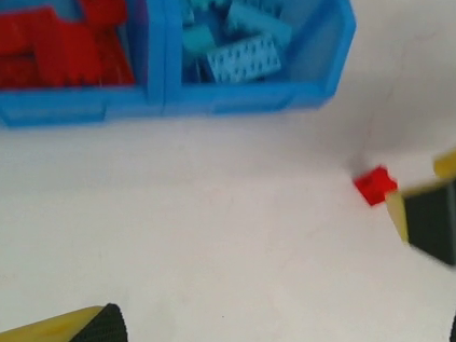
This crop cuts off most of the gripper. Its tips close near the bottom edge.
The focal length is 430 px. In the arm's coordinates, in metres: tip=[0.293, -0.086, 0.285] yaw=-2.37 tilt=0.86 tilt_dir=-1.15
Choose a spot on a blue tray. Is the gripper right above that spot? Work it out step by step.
Blue tray: at (151, 106)
Spot straight below the gripper: (160, 322)
Gap right in the image ≈ -0.025 m
Gap up in the image ≈ 0.155 m
Image right, in the arm's axes = (cos(yaw), sin(yaw)) = (cos(-2.37), sin(-2.37)) = (-0.717, -0.697)
Image up, in the arm's axes = (-sin(yaw), cos(yaw)) = (0.697, -0.717)
Move = gap right * image right + gap up * image up = -0.025 * (-0.717, -0.697) + 0.155 * (0.697, -0.717) = (0.126, -0.094) m
Target = tip + move = (0.293, -0.086) + (0.126, -0.094) = (0.419, -0.180) m
Distance to move = sqrt(0.126^2 + (-0.094)^2) = 0.157 m
Lined up (within 0.02 m)? 0.157 >= 0.02, so no
